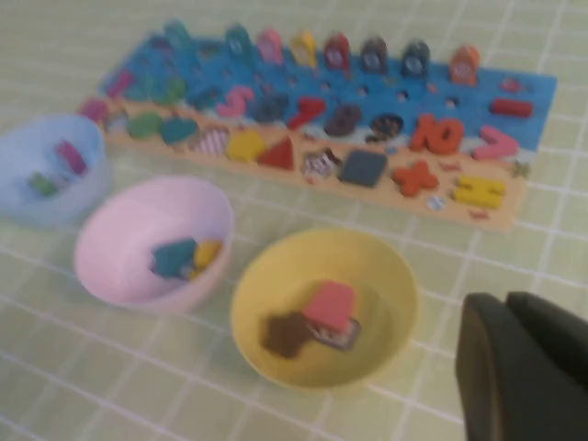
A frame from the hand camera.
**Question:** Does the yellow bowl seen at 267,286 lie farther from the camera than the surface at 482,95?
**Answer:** no

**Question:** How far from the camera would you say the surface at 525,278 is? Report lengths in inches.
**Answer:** 15.4 in

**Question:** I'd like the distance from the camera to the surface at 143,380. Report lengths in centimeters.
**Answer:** 39.7 cm

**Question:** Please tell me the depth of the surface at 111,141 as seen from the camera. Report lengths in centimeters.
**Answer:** 56.6 cm

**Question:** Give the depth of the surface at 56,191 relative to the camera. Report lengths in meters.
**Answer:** 0.528 m

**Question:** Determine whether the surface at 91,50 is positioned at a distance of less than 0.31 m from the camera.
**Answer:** no

